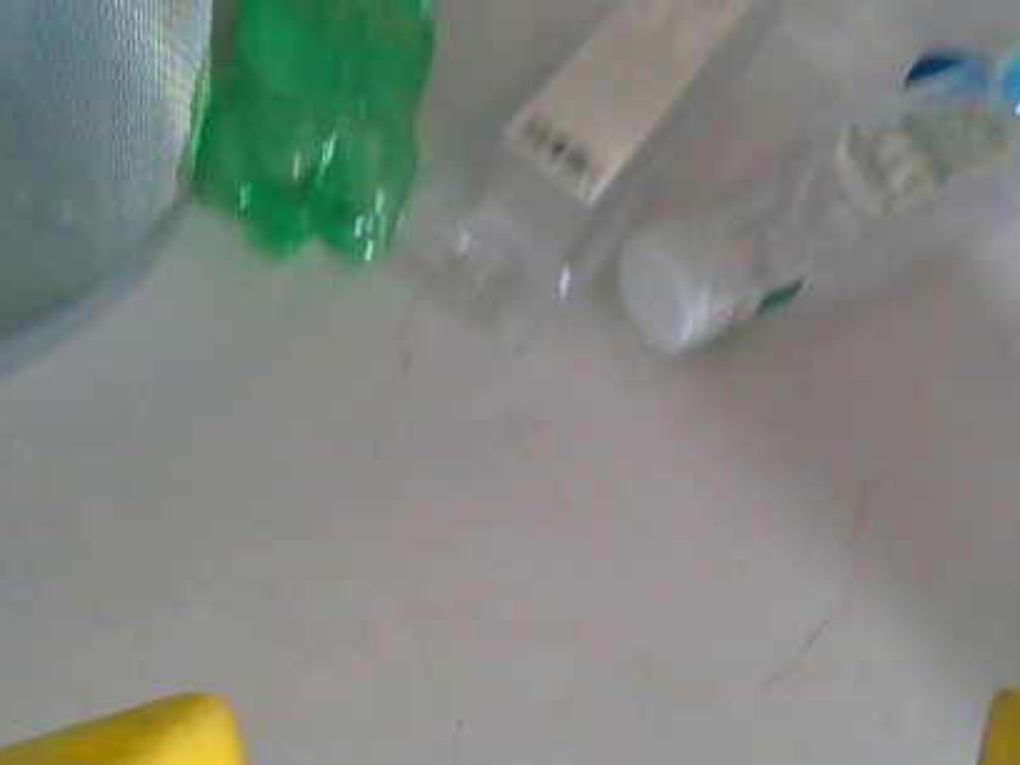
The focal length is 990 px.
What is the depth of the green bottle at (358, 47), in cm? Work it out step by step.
Real size ≈ 5.9 cm
Endpoints: (235, 19), (432, 65)
Apparent size = sqrt((432 - 235)^2 + (65 - 19)^2) = 202 px
Depth = focal length * real size / apparent size = 990 * 5.9 / 202 = 28.9 cm
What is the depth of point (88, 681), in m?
0.243
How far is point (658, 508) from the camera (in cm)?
31.4
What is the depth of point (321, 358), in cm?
29.8
